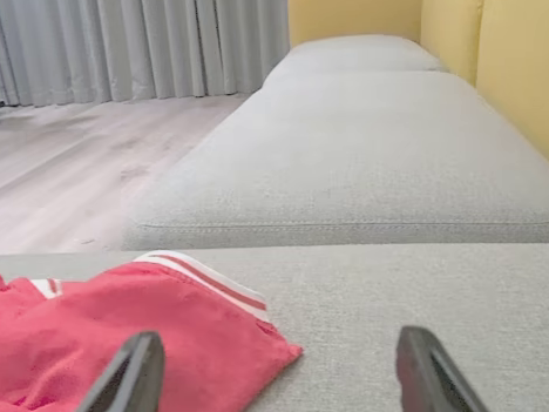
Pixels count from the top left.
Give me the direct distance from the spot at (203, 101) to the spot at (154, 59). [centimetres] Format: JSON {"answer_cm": 47.1}
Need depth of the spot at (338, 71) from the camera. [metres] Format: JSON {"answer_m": 1.708}
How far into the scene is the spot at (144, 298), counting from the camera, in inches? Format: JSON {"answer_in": 9.8}
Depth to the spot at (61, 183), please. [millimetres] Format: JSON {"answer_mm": 2121}
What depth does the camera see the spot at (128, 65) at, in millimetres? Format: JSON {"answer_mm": 3820}
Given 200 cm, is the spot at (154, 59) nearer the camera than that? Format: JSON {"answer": false}
